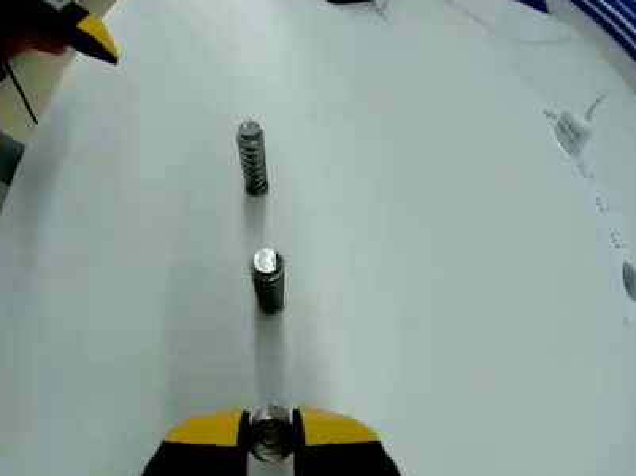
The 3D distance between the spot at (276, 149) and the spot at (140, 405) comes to 19.7 centimetres.
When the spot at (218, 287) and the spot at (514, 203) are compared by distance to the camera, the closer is the spot at (218, 287).
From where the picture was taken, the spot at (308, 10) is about 37.2 centimetres away.
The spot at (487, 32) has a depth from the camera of 41.3 centimetres.
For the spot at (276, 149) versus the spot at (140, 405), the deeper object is the spot at (276, 149).
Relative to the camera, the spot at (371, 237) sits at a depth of 21.4 centimetres.
